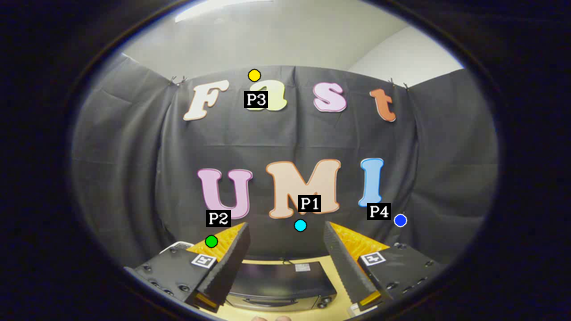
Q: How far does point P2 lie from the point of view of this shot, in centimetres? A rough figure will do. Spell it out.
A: nine centimetres
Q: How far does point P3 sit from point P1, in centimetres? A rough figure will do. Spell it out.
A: one hundred one centimetres
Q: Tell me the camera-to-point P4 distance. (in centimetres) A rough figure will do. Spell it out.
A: seventy-five centimetres
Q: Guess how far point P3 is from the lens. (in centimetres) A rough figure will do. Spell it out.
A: seventy-two centimetres
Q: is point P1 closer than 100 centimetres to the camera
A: yes
